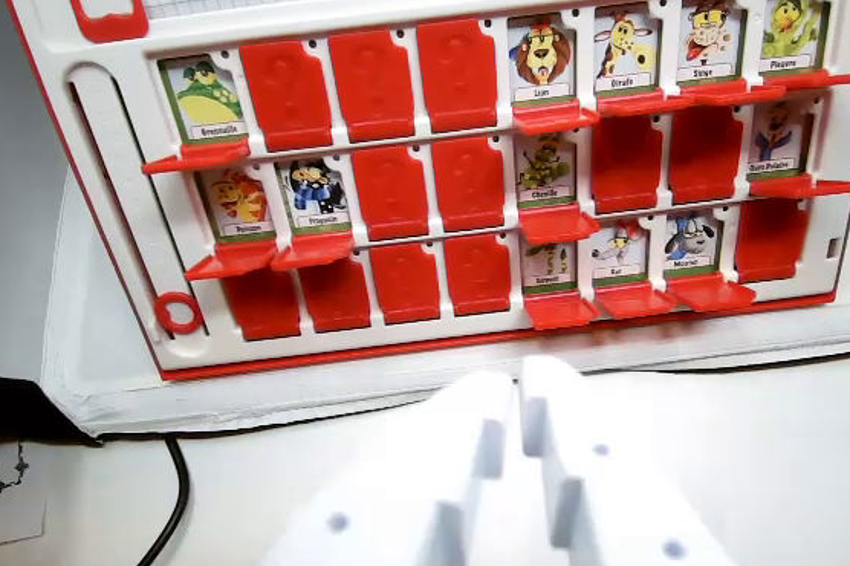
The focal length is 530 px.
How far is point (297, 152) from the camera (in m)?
0.21
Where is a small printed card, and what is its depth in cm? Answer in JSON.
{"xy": [0, 494], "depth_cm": 25.2}
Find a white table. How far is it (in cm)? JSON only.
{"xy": [824, 476], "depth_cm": 24.1}
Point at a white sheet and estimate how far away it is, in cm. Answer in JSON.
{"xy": [83, 363], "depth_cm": 26.3}
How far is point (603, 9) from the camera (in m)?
0.20
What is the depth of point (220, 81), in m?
0.20
